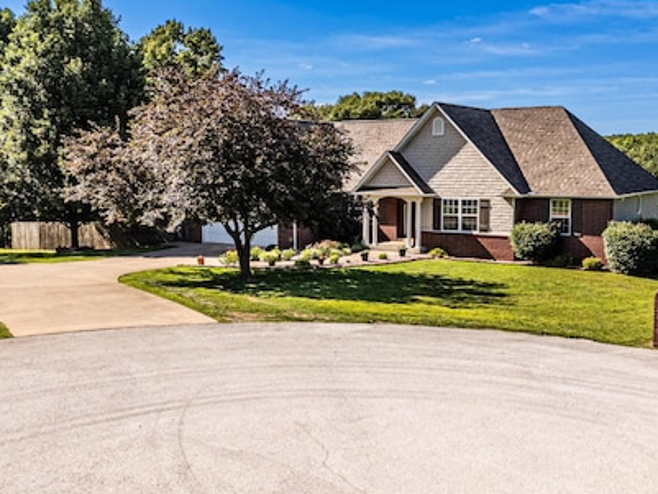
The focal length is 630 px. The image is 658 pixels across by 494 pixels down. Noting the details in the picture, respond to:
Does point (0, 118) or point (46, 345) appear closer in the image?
point (46, 345)

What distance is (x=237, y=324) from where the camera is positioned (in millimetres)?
14445

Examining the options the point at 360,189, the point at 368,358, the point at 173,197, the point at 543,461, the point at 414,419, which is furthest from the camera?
the point at 360,189

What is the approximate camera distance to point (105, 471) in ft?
23.3

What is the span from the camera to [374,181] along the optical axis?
99.4 feet

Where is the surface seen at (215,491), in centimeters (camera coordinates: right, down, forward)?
(-117, 254, 664)

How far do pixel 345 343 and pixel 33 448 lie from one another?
20.8ft

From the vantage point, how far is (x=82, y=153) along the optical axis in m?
21.9

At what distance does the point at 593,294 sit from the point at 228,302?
37.7 feet

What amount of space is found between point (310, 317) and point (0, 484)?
900 centimetres

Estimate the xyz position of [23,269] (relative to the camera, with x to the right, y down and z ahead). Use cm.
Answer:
(-1123, 84, 2374)

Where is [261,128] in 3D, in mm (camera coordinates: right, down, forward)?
(-1964, -3477, 18653)

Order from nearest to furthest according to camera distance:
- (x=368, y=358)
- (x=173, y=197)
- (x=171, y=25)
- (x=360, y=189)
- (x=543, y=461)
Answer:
(x=543, y=461) < (x=368, y=358) < (x=173, y=197) < (x=360, y=189) < (x=171, y=25)

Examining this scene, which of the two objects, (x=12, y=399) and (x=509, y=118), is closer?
(x=12, y=399)

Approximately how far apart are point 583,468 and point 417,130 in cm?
2412

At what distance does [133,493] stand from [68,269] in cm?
1894

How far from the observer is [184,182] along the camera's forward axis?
708 inches

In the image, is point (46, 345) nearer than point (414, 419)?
No

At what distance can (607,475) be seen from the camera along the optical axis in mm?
7011

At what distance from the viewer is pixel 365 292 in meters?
19.0

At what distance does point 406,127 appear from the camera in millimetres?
34413

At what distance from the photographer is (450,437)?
8062 millimetres

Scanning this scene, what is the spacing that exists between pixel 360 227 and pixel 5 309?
1842cm
